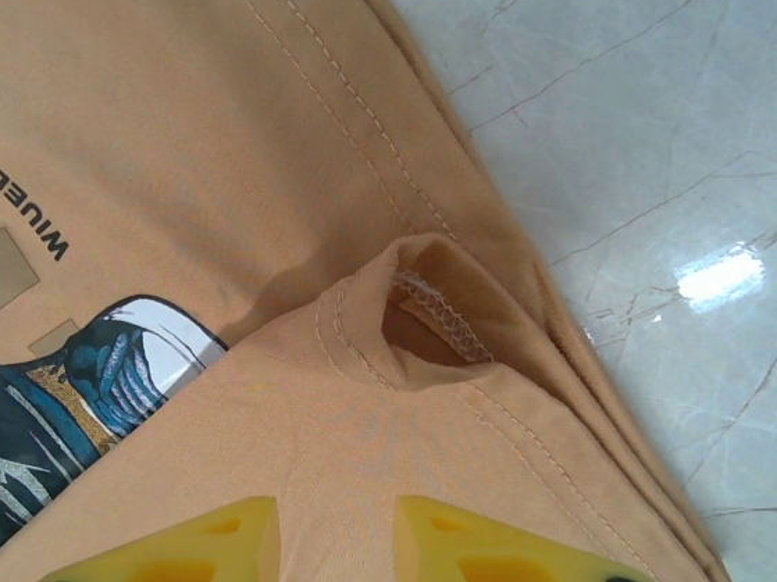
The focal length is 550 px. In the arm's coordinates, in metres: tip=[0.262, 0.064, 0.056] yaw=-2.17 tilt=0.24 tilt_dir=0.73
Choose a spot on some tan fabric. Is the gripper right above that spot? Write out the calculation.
Tan fabric: at (225, 143)
Where the gripper would land: (378, 387)
Error right in the image ≈ -0.034 m
Error up in the image ≈ 0.058 m
Image right, in the arm's axes = (cos(yaw), sin(yaw)) = (cos(-2.17), sin(-2.17)) = (-0.564, -0.826)
Image up, in the arm's axes = (-sin(yaw), cos(yaw)) = (0.826, -0.564)
Move = error right × image right + error up × image up = -0.034 × (-0.564, -0.826) + 0.058 × (0.826, -0.564) = (0.067, -0.005) m
Goal = tip + move = (0.262, 0.064) + (0.067, -0.005) = (0.329, 0.059) m
Length of the move = √(0.067² + (-0.005)²) = 0.067 m
Lined up (within 0.02 m)? 0.067 ≥ 0.02, so no
